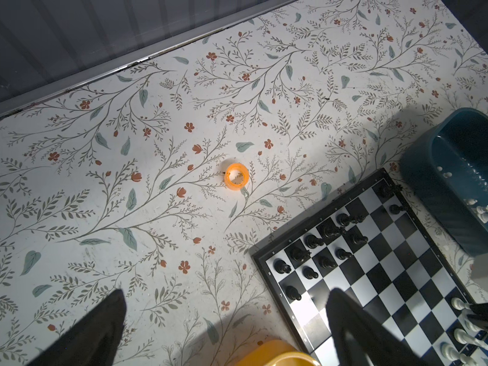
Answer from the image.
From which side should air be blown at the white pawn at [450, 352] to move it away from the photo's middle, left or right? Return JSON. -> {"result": "left"}
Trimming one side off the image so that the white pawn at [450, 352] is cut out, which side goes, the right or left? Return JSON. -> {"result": "right"}
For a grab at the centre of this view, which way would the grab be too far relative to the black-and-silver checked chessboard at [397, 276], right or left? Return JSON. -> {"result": "left"}
